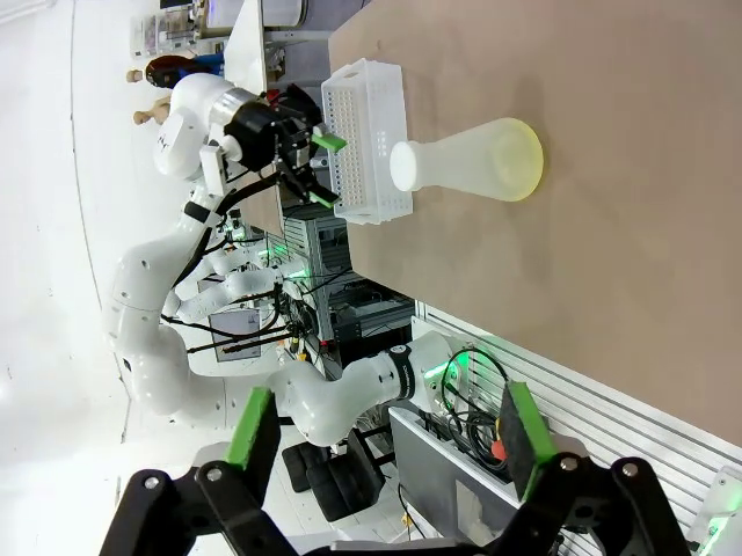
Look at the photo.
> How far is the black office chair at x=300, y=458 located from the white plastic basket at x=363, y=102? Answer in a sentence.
The distance is about 285.6 cm.
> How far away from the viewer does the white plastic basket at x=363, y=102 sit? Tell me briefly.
Somewhere near 81.3 cm.
